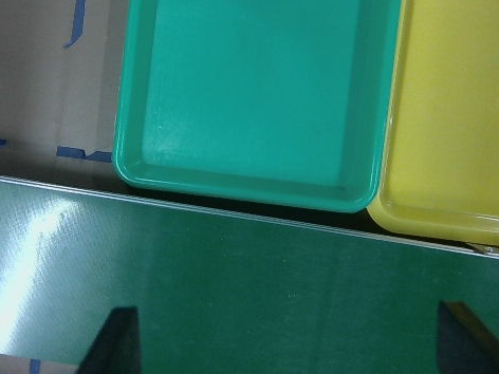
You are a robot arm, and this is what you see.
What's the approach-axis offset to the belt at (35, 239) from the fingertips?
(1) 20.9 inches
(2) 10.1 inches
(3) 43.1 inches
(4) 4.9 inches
(2)

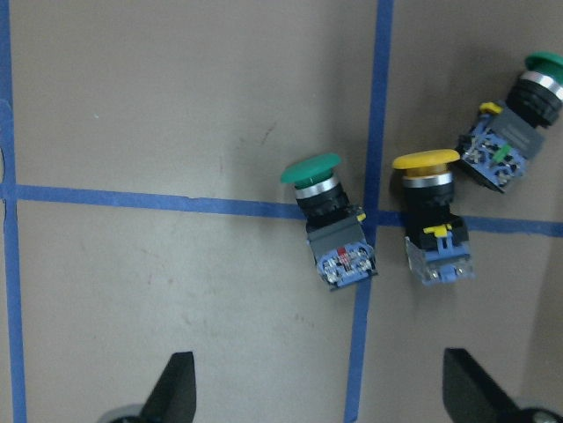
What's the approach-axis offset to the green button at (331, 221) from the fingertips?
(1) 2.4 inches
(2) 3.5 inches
(2)

